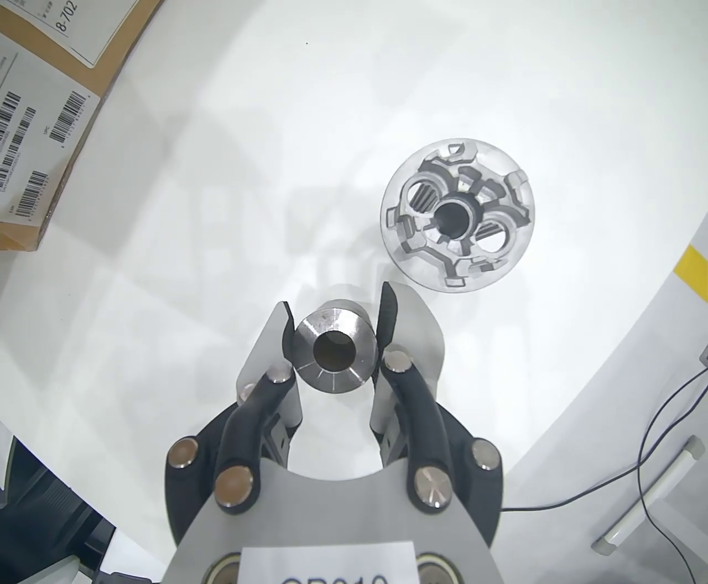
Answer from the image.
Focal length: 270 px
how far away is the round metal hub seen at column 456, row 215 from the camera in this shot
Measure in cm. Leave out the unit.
9.8
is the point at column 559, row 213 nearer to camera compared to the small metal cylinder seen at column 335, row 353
No.
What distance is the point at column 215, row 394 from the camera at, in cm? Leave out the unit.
17.6
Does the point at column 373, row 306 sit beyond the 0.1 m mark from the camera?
Yes.
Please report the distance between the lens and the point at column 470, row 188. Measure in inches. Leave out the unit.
3.8
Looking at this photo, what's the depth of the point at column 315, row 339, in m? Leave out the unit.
0.105
